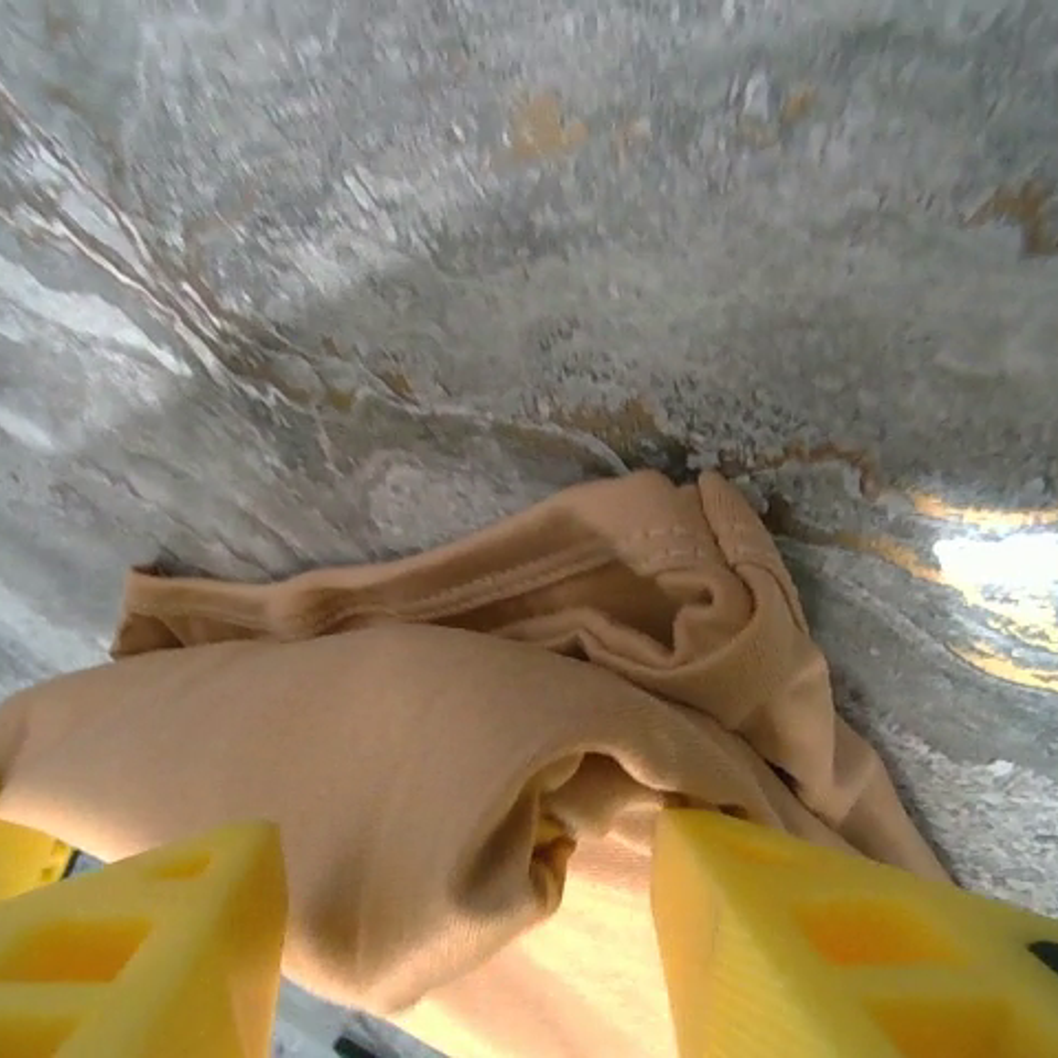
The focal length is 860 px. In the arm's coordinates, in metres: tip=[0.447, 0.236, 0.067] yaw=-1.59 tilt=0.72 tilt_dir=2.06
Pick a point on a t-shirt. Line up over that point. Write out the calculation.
T-shirt: at (413, 750)
Going straight down, the gripper lands at: (538, 765)
Offset right in the picture ≈ -0.018 m
Offset up in the picture ≈ -0.011 m
Picture right, in the arm's axes = (cos(yaw), sin(yaw)) = (cos(-1.59), sin(-1.59)) = (-0.019, -1.000)
Picture up, in the arm's axes = (-sin(yaw), cos(yaw)) = (1.000, -0.019)
Move = offset right · picture right + offset up · picture up = -0.018 · (-0.019, -1.000) + (-0.011) · (1.000, -0.019) = (-0.011, 0.018) m
Goal = tip + move = (0.447, 0.236) + (-0.011, 0.018) = (0.436, 0.254) m
Length of the move = √((-0.011)² + 0.018²) = 0.021 m
Lined up already (within 0.02 m)? 0.021 ≥ 0.02, so no
